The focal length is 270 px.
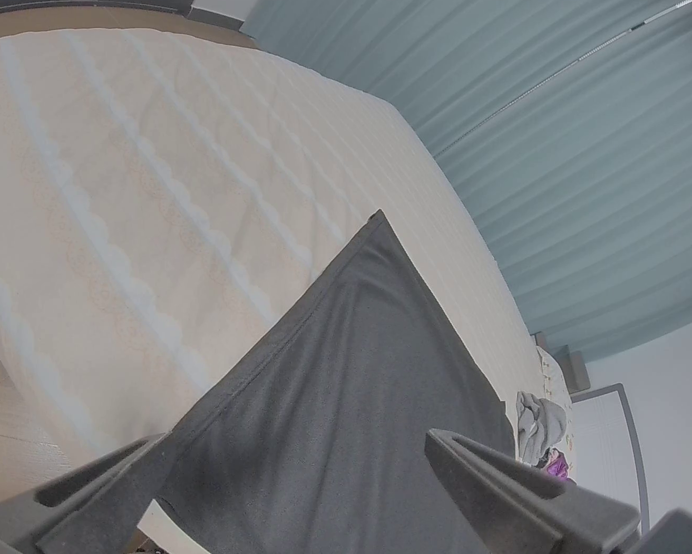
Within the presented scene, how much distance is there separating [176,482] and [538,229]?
184.6cm

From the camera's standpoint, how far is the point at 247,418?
0.520 ft

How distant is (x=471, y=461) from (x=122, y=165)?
0.904ft

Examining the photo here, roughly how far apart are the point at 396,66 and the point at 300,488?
6.050 feet

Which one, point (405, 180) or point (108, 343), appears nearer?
point (108, 343)

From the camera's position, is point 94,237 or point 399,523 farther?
point 399,523

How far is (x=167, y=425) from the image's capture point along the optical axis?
0.412 ft

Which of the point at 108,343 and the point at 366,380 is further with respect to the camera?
the point at 366,380

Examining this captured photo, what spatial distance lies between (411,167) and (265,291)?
727 mm

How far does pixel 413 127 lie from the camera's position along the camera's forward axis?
1.491 m

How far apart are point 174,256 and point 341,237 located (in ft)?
0.674

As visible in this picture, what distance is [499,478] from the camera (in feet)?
0.183

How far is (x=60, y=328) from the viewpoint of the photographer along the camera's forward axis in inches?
4.03

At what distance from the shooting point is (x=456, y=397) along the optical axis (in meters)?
0.390

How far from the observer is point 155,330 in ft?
0.472

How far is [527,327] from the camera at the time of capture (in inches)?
67.23

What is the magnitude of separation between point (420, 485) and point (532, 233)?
1649 mm

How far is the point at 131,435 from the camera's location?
109 millimetres

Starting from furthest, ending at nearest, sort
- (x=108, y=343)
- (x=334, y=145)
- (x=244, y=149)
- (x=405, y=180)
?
(x=405, y=180) > (x=334, y=145) > (x=244, y=149) > (x=108, y=343)

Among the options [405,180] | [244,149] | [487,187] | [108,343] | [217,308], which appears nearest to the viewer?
[108,343]

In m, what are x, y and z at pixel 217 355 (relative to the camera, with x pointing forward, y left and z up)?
(0.169, 0.088, -0.054)

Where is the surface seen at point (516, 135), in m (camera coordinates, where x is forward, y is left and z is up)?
(1.290, -0.926, 0.760)

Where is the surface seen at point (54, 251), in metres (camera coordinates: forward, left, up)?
(0.111, 0.177, 0.022)
